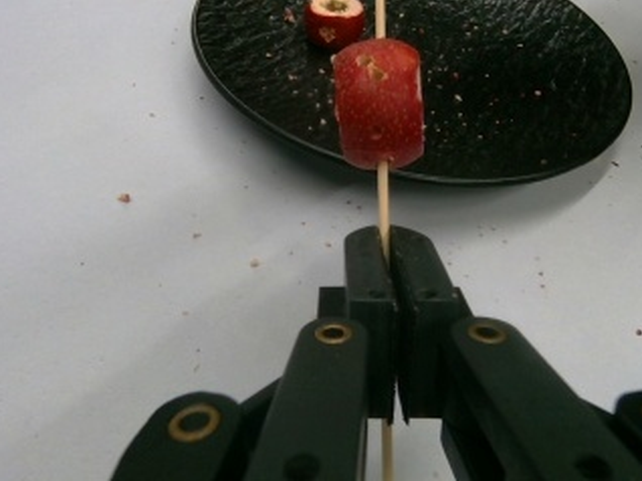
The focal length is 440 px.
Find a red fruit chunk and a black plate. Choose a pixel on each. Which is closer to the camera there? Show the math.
Red fruit chunk: at (376, 65), depth ~ 8.3 cm
Black plate: at (527, 81), depth ~ 21.4 cm
Compare the depths: 8.3 < 21.4
Closer to the camera: red fruit chunk
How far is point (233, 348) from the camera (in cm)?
13.3
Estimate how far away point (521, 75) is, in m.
0.218
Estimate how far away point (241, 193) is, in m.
0.168
